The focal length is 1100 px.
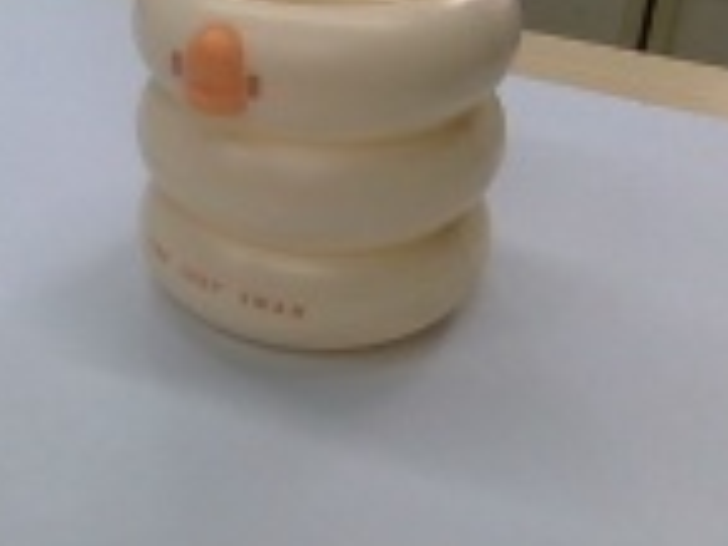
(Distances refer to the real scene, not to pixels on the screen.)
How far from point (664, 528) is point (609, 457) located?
2.3cm

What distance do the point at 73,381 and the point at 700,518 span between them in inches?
6.02

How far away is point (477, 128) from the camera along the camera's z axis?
0.288m

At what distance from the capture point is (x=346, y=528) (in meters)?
0.257

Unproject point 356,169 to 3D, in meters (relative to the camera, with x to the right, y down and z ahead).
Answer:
(-0.003, -0.026, 0.273)

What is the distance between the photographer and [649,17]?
1.543 m

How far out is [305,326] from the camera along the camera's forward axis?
0.294 meters

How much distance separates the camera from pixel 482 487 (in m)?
0.273

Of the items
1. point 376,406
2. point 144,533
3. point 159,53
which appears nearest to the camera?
point 144,533

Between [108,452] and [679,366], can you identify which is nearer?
[108,452]

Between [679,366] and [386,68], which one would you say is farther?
[679,366]

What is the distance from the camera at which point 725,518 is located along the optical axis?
0.273 m

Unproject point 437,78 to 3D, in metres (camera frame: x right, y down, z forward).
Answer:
(0.016, -0.046, 0.266)

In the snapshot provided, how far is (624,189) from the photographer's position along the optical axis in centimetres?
39.9

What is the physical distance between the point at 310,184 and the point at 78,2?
0.299 meters

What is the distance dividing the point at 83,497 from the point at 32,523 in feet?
0.044

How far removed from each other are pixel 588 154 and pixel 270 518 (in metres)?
0.215

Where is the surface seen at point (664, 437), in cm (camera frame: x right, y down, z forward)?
(7.1, 3.9, 29.4)

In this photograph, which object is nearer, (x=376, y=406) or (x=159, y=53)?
(x=159, y=53)

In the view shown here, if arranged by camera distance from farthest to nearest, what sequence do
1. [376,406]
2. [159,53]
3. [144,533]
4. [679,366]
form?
[679,366], [376,406], [159,53], [144,533]

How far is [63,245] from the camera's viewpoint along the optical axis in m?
0.340

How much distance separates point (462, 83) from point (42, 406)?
0.133m

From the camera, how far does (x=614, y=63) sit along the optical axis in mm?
540
